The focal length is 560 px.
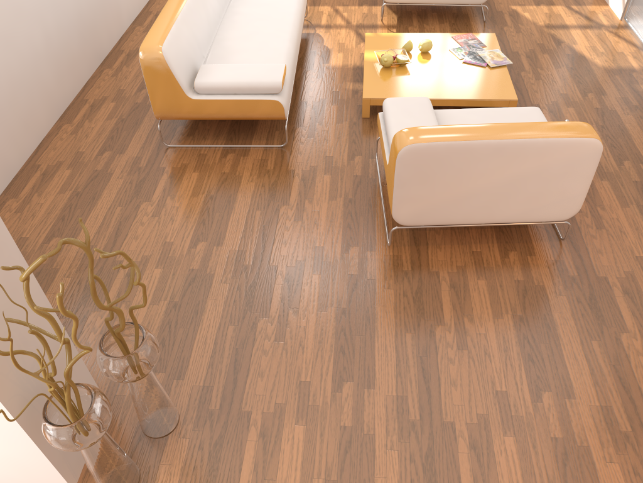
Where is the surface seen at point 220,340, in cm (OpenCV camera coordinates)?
(-45, 44, 248)

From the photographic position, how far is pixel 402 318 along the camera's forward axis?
254 cm

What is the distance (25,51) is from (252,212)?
183cm

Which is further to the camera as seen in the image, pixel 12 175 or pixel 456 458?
pixel 12 175

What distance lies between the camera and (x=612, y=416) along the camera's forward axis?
216 cm

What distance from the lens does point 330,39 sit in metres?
4.65

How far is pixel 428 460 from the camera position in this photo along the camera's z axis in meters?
2.06

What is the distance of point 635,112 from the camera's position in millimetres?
3715

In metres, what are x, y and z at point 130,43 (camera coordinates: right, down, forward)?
(-1.62, -1.68, 4.73)

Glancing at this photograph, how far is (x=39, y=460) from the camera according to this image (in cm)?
185

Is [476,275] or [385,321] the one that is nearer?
[385,321]

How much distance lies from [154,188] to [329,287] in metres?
1.30

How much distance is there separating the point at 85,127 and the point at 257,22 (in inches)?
56.2

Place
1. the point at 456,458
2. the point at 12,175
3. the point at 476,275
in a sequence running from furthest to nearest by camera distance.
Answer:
the point at 12,175
the point at 476,275
the point at 456,458

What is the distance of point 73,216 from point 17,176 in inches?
23.8

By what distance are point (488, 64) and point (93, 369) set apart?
319cm

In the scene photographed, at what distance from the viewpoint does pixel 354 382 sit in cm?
231

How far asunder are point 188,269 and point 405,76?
207 centimetres

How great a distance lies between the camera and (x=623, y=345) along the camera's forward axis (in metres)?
2.40

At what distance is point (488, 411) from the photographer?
2.19 metres

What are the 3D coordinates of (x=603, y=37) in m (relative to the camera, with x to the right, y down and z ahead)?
(2.30, -1.66, 4.53)

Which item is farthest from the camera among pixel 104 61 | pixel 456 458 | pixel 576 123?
pixel 104 61

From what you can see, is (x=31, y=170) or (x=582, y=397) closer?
(x=582, y=397)
